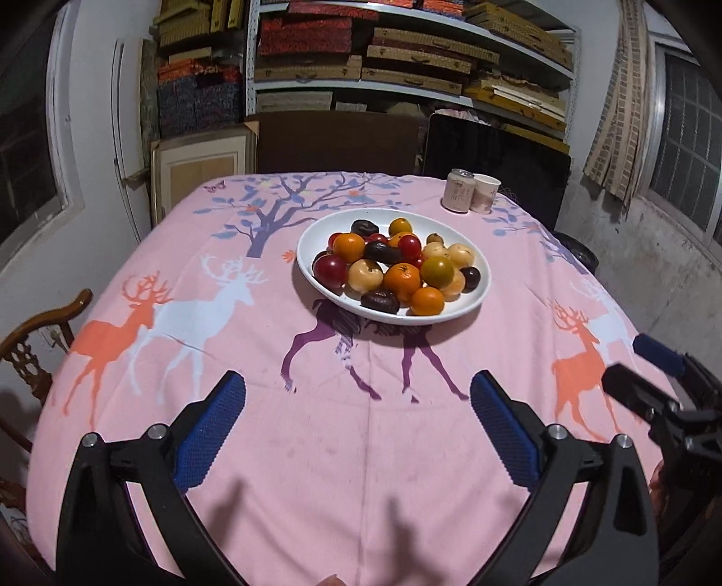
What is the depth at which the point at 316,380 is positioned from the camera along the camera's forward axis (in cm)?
24.3

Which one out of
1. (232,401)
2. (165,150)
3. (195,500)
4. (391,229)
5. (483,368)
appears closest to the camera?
(232,401)

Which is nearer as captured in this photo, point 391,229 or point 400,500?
point 400,500

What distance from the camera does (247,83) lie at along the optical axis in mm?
1017

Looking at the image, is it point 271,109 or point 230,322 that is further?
point 271,109

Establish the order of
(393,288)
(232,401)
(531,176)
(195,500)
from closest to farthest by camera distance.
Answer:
1. (232,401)
2. (195,500)
3. (393,288)
4. (531,176)

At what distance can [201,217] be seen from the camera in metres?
0.46

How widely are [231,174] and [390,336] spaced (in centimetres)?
132.8

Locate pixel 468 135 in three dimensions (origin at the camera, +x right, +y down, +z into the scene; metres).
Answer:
(0.572, -0.830, 1.162)

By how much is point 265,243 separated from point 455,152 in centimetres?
122.7

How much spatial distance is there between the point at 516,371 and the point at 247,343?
0.29 meters

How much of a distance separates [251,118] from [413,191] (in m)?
1.07

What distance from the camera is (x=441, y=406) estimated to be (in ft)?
0.75

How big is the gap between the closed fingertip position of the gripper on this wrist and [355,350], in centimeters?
14.5

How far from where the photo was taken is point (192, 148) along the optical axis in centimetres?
111.4

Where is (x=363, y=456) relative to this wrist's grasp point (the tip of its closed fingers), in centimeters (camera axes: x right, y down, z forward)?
(0.6, 8.9, 6.0)

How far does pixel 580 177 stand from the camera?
1220mm

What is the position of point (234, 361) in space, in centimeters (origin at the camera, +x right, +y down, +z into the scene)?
(-11.8, 6.2, 24.5)

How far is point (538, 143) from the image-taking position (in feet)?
3.82

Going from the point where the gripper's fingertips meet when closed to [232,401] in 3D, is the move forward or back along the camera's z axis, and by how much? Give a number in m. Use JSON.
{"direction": "back", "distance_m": 0.034}

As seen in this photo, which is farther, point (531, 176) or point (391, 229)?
point (531, 176)

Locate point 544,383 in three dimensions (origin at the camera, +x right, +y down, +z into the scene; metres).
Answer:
(0.200, 0.092, 0.236)

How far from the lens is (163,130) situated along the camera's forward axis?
3.666 ft

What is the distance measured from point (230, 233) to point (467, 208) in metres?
0.49

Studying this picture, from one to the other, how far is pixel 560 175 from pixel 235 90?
198.2 centimetres

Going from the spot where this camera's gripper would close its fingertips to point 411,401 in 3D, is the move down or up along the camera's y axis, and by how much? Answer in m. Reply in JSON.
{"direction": "down", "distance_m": 0.059}

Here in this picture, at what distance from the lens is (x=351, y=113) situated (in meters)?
1.18
